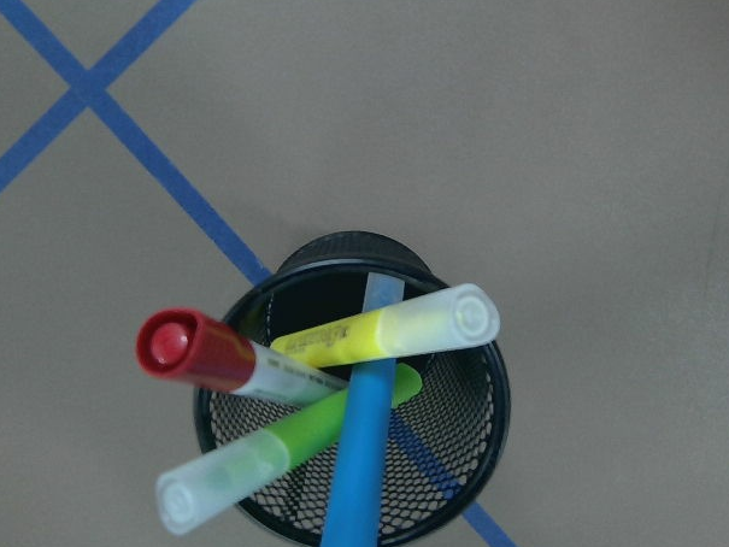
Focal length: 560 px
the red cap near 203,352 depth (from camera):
12 cm.
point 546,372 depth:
26 cm.
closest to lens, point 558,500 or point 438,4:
Point 438,4.
